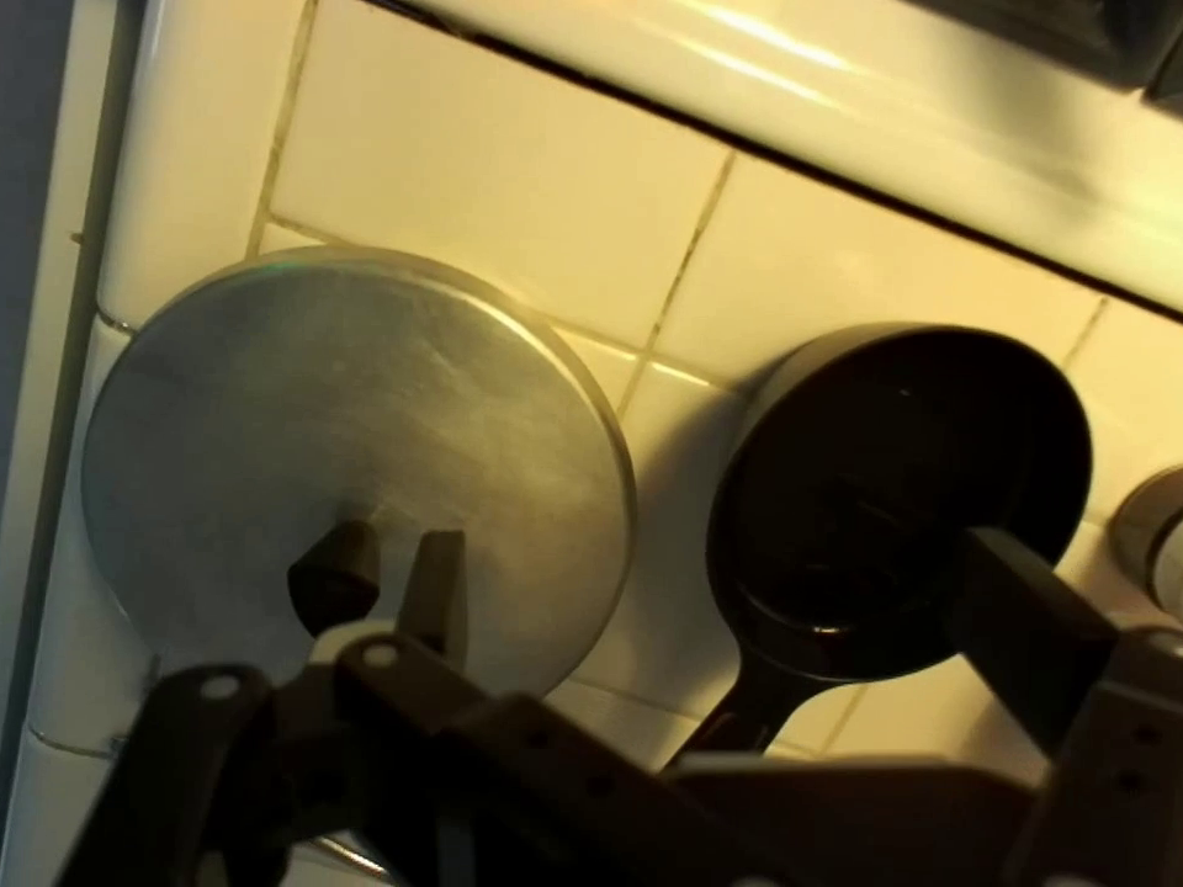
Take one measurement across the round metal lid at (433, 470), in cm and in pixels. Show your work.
Actual size ≈ 14.7 cm
Opposite edges: (84, 452), (631, 481)
Size in the image = sqrt((631 - 84)^2 + (481 - 452)^2) = 548 px
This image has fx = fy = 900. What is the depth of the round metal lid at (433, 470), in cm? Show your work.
Depth = focal length * actual size / size in the image = 900 * 14.7 / 548 = 24.1 cm
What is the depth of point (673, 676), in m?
0.30
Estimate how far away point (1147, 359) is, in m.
0.25
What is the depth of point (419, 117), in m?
0.23
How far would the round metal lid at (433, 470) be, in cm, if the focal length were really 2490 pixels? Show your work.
Depth = focal length * actual size / size in the image = 2490 * 14.7 / 548 = 66.8 cm
